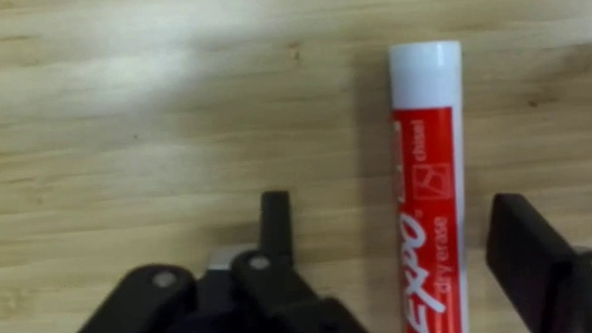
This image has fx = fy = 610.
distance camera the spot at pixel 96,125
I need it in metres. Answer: 0.160m
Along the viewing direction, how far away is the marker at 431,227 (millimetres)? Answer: 153mm
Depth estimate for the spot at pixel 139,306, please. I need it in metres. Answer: 0.108m
